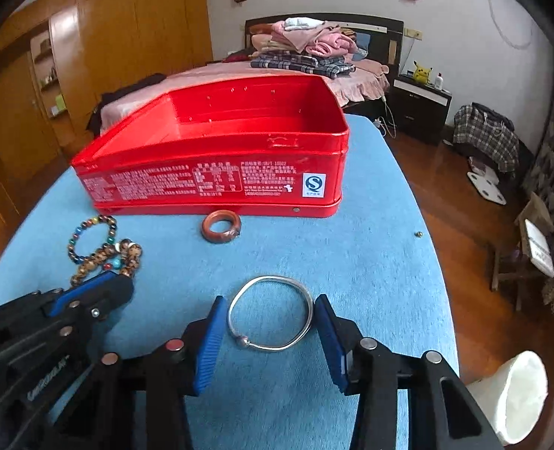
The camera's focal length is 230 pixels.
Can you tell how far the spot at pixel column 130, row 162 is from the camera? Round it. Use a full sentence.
The spot at pixel column 130, row 162 has a depth from the camera of 14 centimeters.

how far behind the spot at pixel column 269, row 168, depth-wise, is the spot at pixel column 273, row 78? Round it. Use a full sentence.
Measured from the camera, the spot at pixel column 273, row 78 sits behind the spot at pixel column 269, row 168 by 14 centimeters.

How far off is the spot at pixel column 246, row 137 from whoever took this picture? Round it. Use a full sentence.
From where the picture was taken, the spot at pixel column 246, row 137 is about 13 centimeters away.

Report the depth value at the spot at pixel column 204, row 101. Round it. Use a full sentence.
The camera sees the spot at pixel column 204, row 101 at a depth of 31 centimeters.

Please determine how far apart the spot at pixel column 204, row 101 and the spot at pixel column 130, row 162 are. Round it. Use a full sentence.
The real-world distance between the spot at pixel column 204, row 101 and the spot at pixel column 130, row 162 is approximately 22 centimeters.

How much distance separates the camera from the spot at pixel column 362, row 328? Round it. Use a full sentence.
From where the picture was taken, the spot at pixel column 362, row 328 is about 11 centimeters away.

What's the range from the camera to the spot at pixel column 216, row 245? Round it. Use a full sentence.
The distance from the camera to the spot at pixel column 216, row 245 is 16 centimeters.

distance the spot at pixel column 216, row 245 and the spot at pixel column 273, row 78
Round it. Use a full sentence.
The straight-line distance between the spot at pixel column 216, row 245 and the spot at pixel column 273, row 78 is 26 centimeters.

